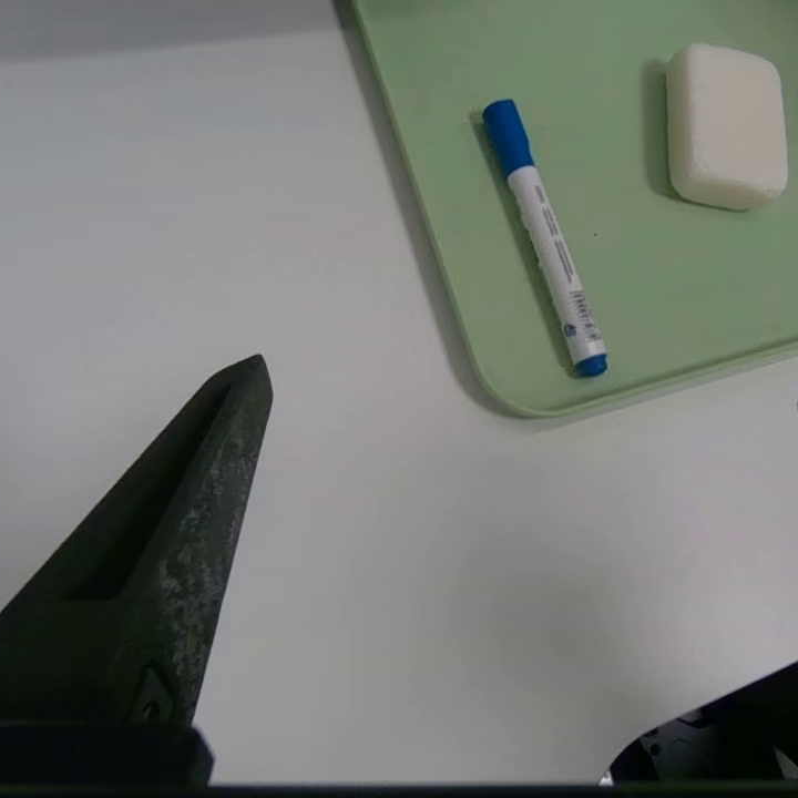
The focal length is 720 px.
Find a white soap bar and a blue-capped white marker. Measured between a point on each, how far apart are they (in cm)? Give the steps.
White soap bar: pixel (727, 156), depth ~ 36.5 cm
Blue-capped white marker: pixel (501, 114), depth ~ 35.1 cm
Difference in the image plane ~ 11.7 cm
Depth difference = 36.5 - 35.1 = 1.4 cm
Distance = sqrt(difference in the image plane**2 + depth difference**2) = sqrt(11.7**2 + 1.4**2) = 11.8 cm
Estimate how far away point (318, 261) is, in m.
0.326
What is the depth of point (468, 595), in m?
0.306
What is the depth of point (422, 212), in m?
0.340
